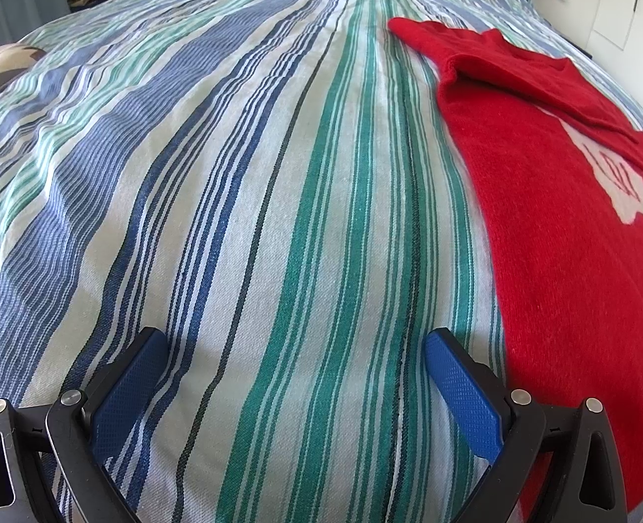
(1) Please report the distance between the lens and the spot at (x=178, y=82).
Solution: 164mm
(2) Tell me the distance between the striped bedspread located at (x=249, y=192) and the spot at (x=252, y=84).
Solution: 94mm
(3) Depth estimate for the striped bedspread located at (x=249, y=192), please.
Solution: 118mm
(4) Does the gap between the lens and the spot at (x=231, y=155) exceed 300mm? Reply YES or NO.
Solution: NO
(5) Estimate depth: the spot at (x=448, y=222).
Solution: 118mm
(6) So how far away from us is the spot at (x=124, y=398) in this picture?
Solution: 64mm
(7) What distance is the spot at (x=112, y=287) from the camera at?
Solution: 92mm
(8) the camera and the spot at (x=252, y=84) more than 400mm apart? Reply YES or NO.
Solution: NO
